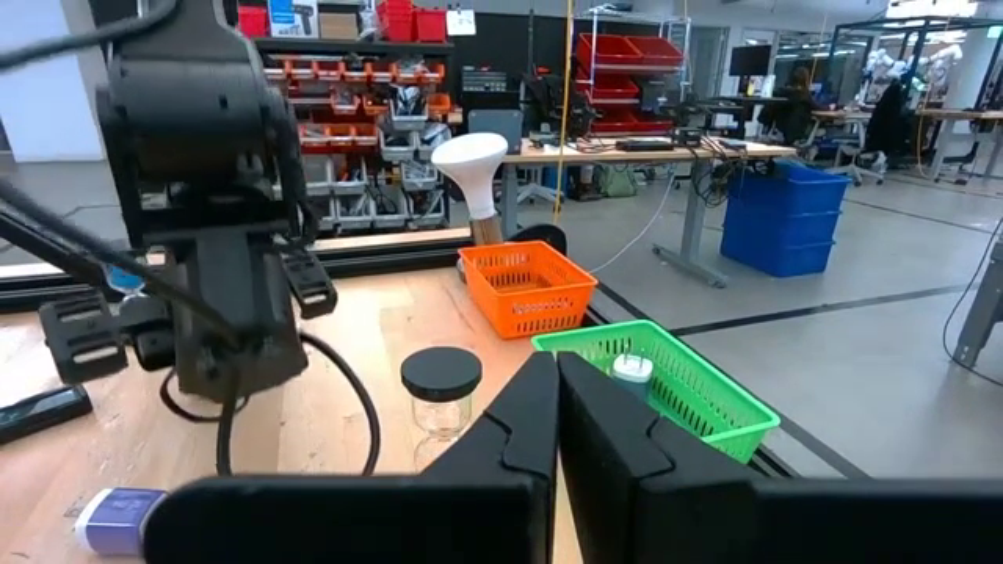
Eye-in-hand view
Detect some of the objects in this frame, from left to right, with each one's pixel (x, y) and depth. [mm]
1. wooden desk: [314, 422]; 413 mm
2. red storage bin: [430, 25]; 2318 mm
3. white funnel: [470, 160]; 618 mm
4. orange plastic basket: [524, 289]; 675 mm
5. red storage bin: [608, 90]; 3806 mm
6. red storage bin: [611, 50]; 4029 mm
7. red storage bin: [613, 121]; 3637 mm
8. red storage bin: [655, 50]; 4149 mm
9. green plastic basket: [685, 389]; 401 mm
10. wooden desk: [685, 257]; 3324 mm
11. black computer monitor: [746, 60]; 4227 mm
12. blue plastic bin: [771, 229]; 3219 mm
13. blue plastic bin: [793, 188]; 3044 mm
14. blue plastic bin: [809, 259]; 3277 mm

